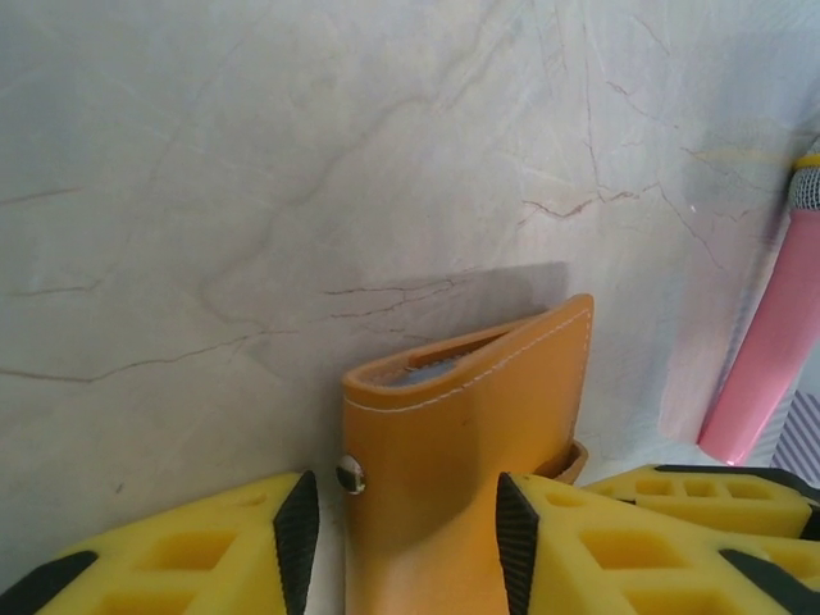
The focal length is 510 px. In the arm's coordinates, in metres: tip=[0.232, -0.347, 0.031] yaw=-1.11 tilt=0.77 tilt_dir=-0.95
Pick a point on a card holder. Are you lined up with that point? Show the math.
Card holder: pixel (449, 487)
Where the gripper would land if it went straight down: (406, 499)
Offset right in the picture ≈ 0.006 m
Offset up in the picture ≈ 0.001 m
Picture right, in the arm's axes = (cos(yaw), sin(yaw)) = (cos(-1.11), sin(-1.11)) = (0.445, -0.896)
Picture up, in the arm's axes = (-sin(yaw), cos(yaw)) = (0.896, 0.445)
Move = offset right * picture right + offset up * picture up = 0.006 * (0.445, -0.896) + 0.001 * (0.896, 0.445) = (0.004, -0.005) m
Goal = tip + move = (0.232, -0.347) + (0.004, -0.005) = (0.236, -0.352) m
Length of the move = sqrt(0.004^2 + (-0.005)^2) = 0.006 m
Lined up (within 0.02 m)? 0.006 < 0.02, so yes
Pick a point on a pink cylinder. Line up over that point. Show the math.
Pink cylinder: pixel (770, 345)
Where the gripper would land if it went straight down: (406, 499)
Offset right in the picture ≈ 0.236 m
Offset up in the picture ≈ -0.037 m (measured in the arm's xy plane; from this camera angle, the point appears above the landing spot)
Picture right, in the arm's axes = (cos(yaw), sin(yaw)) = (cos(-1.11), sin(-1.11)) = (0.445, -0.896)
Picture up, in the arm's axes = (-sin(yaw), cos(yaw)) = (0.896, 0.445)
Move = offset right * picture right + offset up * picture up = 0.236 * (0.445, -0.896) + (-0.037) * (0.896, 0.445) = (0.072, -0.228) m
Goal = tip + move = (0.232, -0.347) + (0.072, -0.228) = (0.304, -0.575) m
Length of the move = sqrt(0.072^2 + (-0.228)^2) = 0.239 m
Lined up before moving (within 0.02 m)? 0.239 >= 0.02, so no
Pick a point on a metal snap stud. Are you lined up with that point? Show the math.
Metal snap stud: pixel (350, 474)
Where the gripper would land if it went straight down: (406, 499)
Offset right in the picture ≈ -0.011 m
Offset up in the picture ≈ 0.010 m
Picture right, in the arm's axes = (cos(yaw), sin(yaw)) = (cos(-1.11), sin(-1.11)) = (0.445, -0.896)
Picture up, in the arm's axes = (-sin(yaw), cos(yaw)) = (0.896, 0.445)
Move = offset right * picture right + offset up * picture up = -0.011 * (0.445, -0.896) + 0.010 * (0.896, 0.445) = (0.004, 0.014) m
Goal = tip + move = (0.232, -0.347) + (0.004, 0.014) = (0.236, -0.333) m
Length of the move = sqrt(0.004^2 + 0.014^2) = 0.015 m
Lined up (within 0.02 m)? 0.015 < 0.02, so yes
